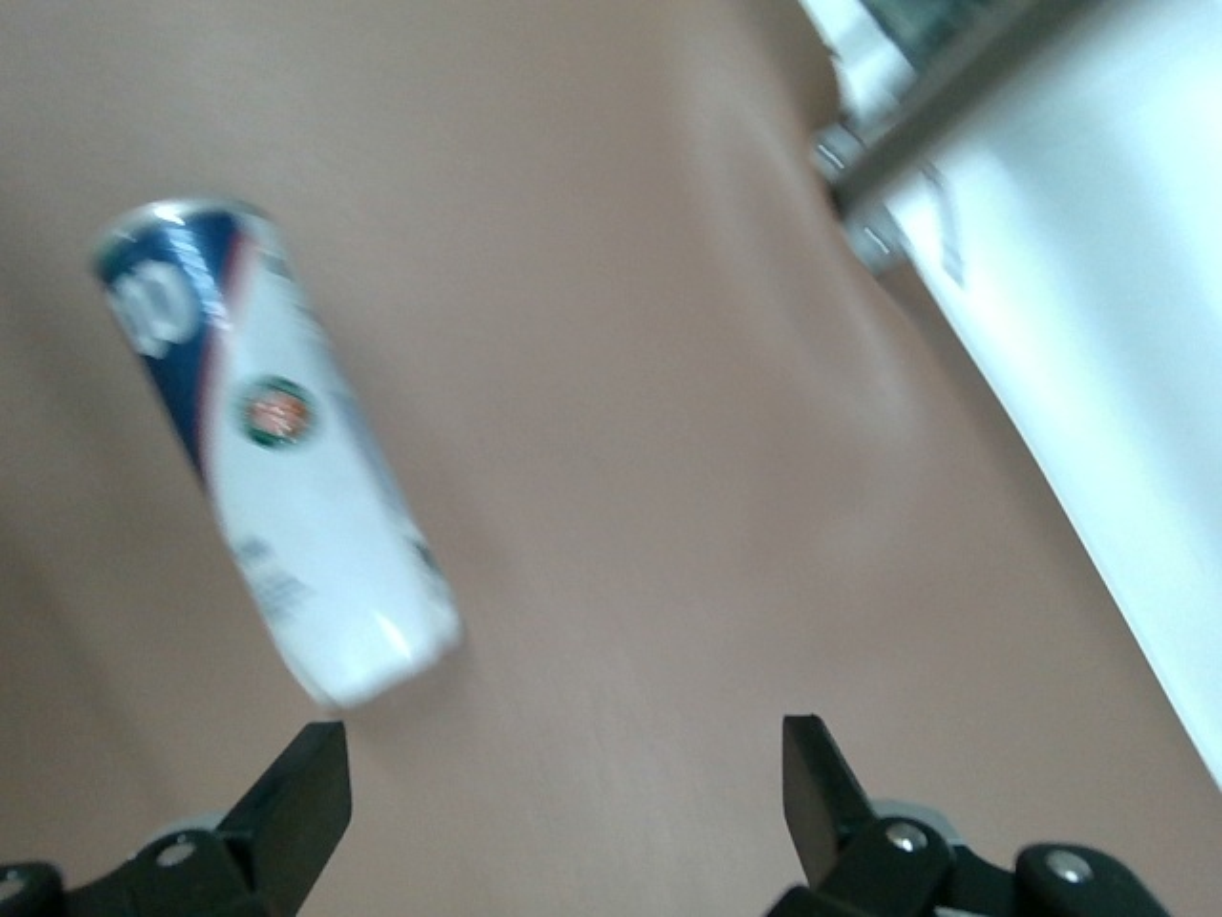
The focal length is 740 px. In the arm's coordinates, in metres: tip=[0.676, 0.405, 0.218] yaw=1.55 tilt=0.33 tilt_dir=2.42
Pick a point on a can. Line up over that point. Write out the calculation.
Can: at (260, 425)
Spot straight below the gripper: (499, 640)
Gap right in the picture ≈ -0.098 m
Gap up in the picture ≈ 0.093 m
Picture right, in the arm's axes = (cos(yaw), sin(yaw)) = (cos(1.55), sin(1.55)) = (0.021, 1.000)
Picture up, in the arm's axes = (-sin(yaw), cos(yaw)) = (-1.000, 0.021)
Move = gap right * picture right + gap up * picture up = -0.098 * (0.021, 1.000) + 0.093 * (-1.000, 0.021) = (-0.095, -0.096) m
Goal = tip + move = (0.676, 0.405) + (-0.095, -0.096) = (0.581, 0.309) m
Distance to move = sqrt((-0.095)^2 + (-0.096)^2) = 0.135 m
Lined up before the move (within 0.02 m)? 0.135 >= 0.02, so no
